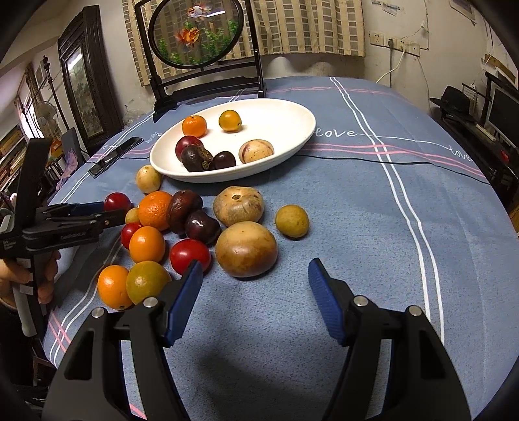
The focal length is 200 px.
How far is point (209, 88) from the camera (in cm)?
51.4
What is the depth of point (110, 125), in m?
1.18
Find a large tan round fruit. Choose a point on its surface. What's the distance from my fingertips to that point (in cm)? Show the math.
Where the fingertips would meet: pixel (258, 266), depth ≈ 12.9 cm
Large tan round fruit: pixel (246, 250), depth ≈ 13.1 cm
Ahead = object depth − fingertip depth = 13.1 − 12.9 = 0.2 cm
Right of the fingertips ≈ -0.8 cm
Down from the fingertips ≈ -1.0 cm
Total distance = √(ahead² + right² + down²) = √(0.2² + (-0.8)² + (-1.0)²) = 1.3 cm
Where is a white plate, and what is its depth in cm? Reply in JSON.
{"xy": [280, 121], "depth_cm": 31.0}
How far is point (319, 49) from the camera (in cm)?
77.1
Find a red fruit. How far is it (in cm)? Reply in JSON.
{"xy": [186, 250], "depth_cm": 14.2}
